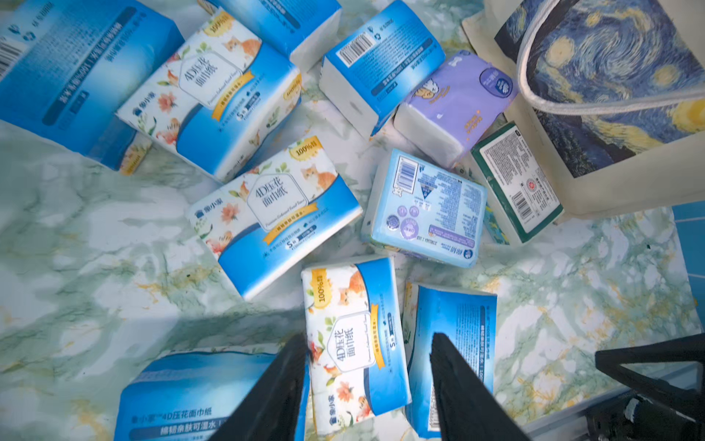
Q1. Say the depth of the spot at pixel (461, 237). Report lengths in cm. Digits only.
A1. 29.2

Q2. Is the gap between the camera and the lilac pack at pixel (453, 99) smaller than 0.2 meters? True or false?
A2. false

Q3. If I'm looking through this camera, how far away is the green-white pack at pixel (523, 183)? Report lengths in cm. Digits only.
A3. 33.3

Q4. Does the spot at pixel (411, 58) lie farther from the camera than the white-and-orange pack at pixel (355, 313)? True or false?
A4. true

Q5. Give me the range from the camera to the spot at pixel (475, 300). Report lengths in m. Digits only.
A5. 0.275

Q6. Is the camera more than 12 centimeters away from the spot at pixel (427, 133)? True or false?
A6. true

